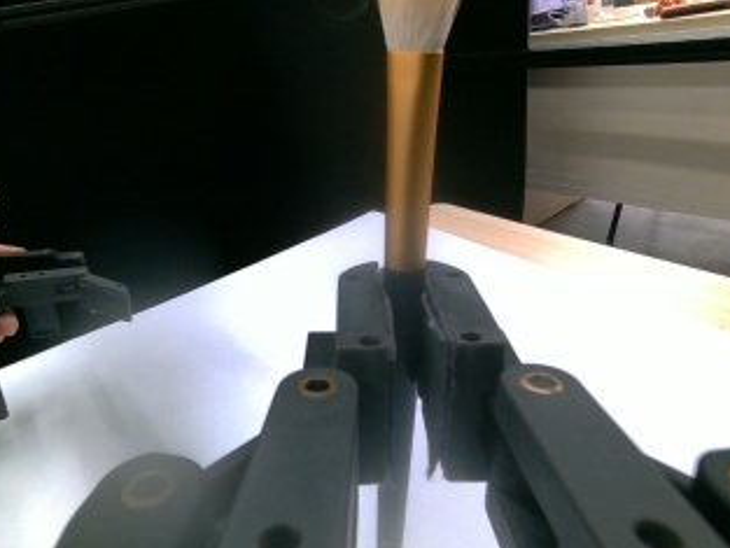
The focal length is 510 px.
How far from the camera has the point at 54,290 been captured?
0.325m

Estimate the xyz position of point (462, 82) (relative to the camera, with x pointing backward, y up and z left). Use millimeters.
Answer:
(-1336, 503, -257)

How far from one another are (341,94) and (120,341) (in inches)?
44.09

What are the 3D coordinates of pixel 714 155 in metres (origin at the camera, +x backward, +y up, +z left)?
(-1.297, 0.302, -0.887)

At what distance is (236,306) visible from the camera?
0.476 meters

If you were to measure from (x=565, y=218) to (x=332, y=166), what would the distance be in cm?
105.6

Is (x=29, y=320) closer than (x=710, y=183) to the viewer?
Yes

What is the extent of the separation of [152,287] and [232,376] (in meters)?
0.942

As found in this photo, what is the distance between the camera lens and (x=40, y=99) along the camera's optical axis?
98.9cm

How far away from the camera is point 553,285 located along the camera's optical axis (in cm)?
41.4

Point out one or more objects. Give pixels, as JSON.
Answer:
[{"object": "makeup brush", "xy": [409, 171]}]

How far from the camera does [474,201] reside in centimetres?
149.1

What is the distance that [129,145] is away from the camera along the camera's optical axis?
1.107 m

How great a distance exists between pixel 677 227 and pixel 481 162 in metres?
0.913

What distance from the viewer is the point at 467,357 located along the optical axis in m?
0.075

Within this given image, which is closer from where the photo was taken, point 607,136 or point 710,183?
point 710,183

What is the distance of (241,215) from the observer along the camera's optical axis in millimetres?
1321

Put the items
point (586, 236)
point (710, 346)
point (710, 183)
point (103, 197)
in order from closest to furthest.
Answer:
1. point (710, 346)
2. point (103, 197)
3. point (710, 183)
4. point (586, 236)
